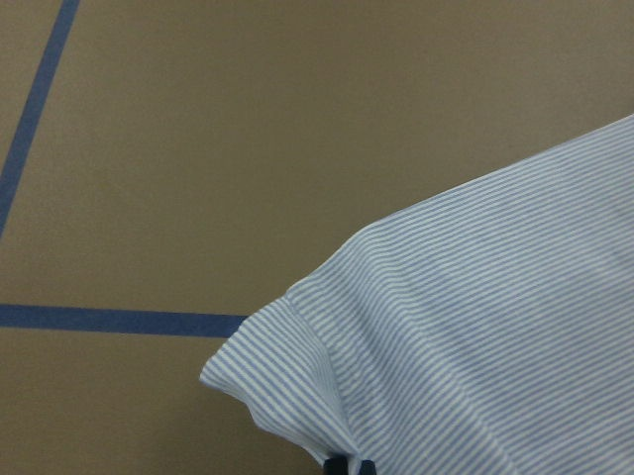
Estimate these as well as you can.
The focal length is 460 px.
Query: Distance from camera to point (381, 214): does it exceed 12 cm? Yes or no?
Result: yes
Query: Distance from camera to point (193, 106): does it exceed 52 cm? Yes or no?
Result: no
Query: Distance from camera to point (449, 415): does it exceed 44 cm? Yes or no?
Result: no
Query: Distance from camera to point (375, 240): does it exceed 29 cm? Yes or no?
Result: no
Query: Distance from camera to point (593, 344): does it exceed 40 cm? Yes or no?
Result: no
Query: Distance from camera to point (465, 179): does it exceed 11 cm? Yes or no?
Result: yes
